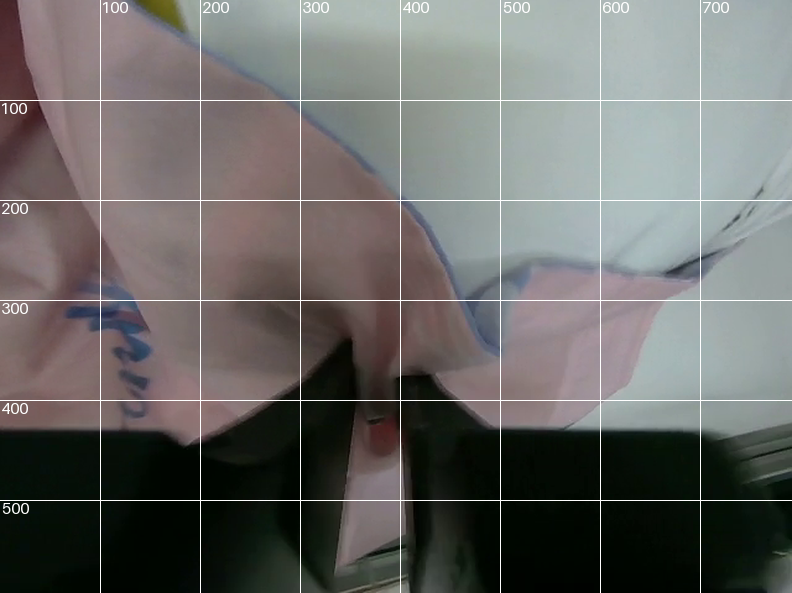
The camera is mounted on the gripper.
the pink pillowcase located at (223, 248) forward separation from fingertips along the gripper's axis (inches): 0.4
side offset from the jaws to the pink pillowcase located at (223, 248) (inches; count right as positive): -1.6
